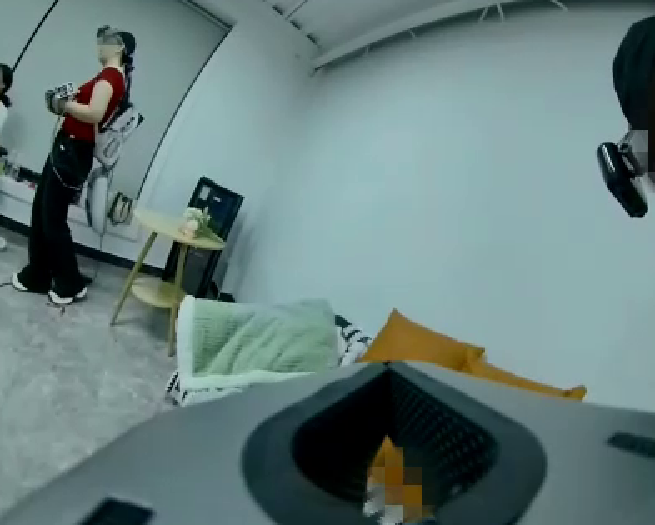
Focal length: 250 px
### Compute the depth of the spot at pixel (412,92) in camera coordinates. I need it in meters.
1.212 m

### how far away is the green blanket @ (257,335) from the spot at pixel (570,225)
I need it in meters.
1.188 m

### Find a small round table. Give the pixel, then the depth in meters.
(160,222), 1.455 m

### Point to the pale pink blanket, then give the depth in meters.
I can't answer that: there isn't a pale pink blanket in the photo.

